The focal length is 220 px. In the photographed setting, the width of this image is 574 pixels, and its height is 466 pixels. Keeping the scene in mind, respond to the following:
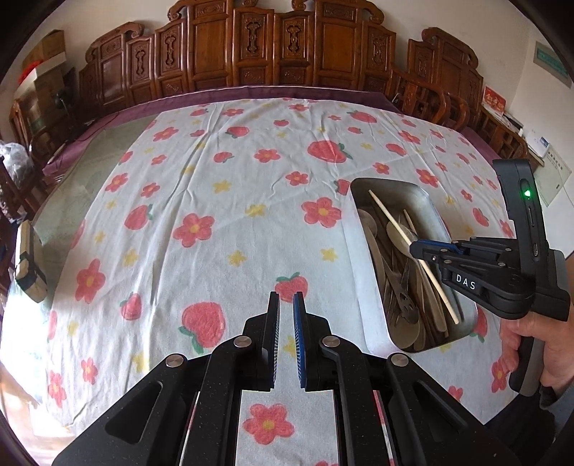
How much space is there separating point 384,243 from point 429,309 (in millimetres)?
102

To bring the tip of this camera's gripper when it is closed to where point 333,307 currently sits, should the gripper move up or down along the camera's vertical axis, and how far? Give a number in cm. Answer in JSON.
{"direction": "down", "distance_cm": 3.2}

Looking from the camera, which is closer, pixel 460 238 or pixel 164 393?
pixel 164 393

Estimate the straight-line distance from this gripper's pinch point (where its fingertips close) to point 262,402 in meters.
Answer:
0.118

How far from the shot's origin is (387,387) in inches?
2.36

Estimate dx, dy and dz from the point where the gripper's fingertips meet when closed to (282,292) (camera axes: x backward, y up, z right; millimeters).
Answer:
(-98, -16, -5)

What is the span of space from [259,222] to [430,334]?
9.96 inches

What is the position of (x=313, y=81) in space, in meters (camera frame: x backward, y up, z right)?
(-0.978, 0.907, 0.148)

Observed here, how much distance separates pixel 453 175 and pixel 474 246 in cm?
33.8

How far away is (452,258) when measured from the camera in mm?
154

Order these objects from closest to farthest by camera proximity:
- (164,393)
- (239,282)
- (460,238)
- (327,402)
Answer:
(164,393)
(327,402)
(239,282)
(460,238)

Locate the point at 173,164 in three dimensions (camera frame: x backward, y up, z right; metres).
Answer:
(-0.352, 0.147, -0.211)

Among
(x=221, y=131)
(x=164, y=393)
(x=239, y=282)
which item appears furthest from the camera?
(x=221, y=131)

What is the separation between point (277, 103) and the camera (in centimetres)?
51.6

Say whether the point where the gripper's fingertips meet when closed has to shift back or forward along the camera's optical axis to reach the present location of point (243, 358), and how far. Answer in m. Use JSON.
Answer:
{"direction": "back", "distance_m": 0.056}

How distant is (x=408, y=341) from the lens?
0.564 feet

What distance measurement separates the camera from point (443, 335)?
0.645ft

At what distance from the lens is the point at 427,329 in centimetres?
20.3

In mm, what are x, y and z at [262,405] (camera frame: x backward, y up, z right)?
(-162, -149, -22)

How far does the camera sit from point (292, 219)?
0.284 meters

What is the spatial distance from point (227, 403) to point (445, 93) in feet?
3.406

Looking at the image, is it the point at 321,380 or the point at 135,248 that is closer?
the point at 321,380

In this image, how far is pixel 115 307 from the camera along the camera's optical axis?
20.1 centimetres

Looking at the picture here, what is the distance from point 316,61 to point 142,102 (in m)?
1.070

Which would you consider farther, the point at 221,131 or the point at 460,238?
the point at 221,131

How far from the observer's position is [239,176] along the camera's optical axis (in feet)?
1.081

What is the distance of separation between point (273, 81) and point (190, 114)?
753mm
